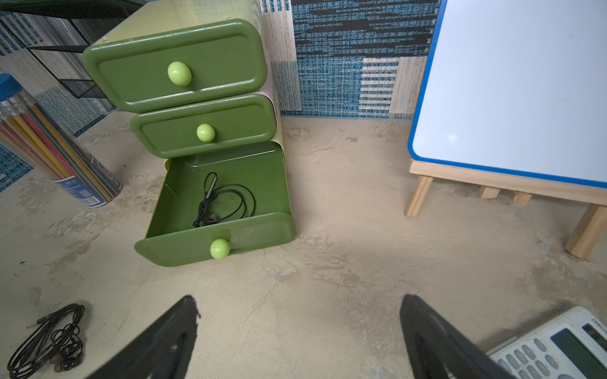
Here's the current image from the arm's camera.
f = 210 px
1. Which direction, left or right, would the round green knob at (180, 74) need to go to end up on the other side of the calculator as seen by the camera?
right
2. With the camera turned upside down around its lens axis, which side of the calculator would the round green knob be on, right or left?
right
3. If you swept your eyes down from the top edge of the picture, which of the calculator or the round green knob would you come to first?
the round green knob
